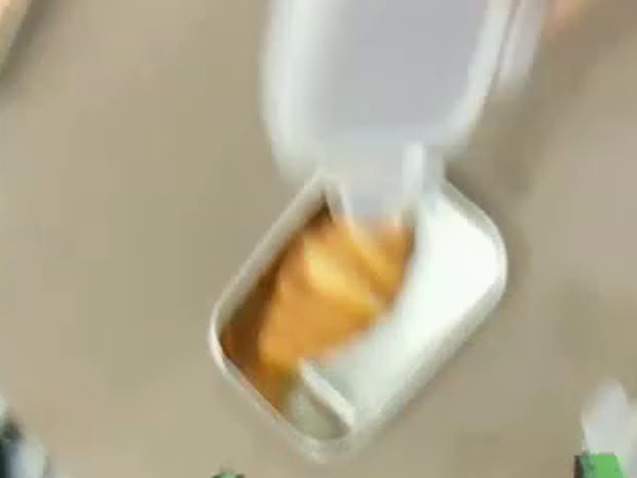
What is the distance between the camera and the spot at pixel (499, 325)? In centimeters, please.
about 45.9 centimeters
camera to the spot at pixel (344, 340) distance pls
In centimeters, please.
about 48.1 centimeters
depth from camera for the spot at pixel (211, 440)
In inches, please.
about 21.7 inches
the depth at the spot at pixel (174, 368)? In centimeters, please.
about 56.4 centimeters
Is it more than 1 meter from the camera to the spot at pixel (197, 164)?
no
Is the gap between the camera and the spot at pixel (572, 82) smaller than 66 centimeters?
yes
